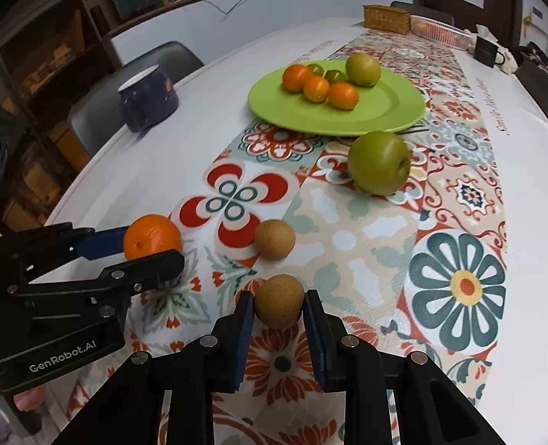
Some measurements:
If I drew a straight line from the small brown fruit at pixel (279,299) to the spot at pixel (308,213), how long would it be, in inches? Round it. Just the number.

3

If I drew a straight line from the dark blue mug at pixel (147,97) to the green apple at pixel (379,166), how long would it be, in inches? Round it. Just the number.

13

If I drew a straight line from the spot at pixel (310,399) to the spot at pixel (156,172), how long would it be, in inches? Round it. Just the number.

10

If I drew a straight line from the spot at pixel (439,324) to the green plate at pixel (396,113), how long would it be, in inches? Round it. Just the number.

8

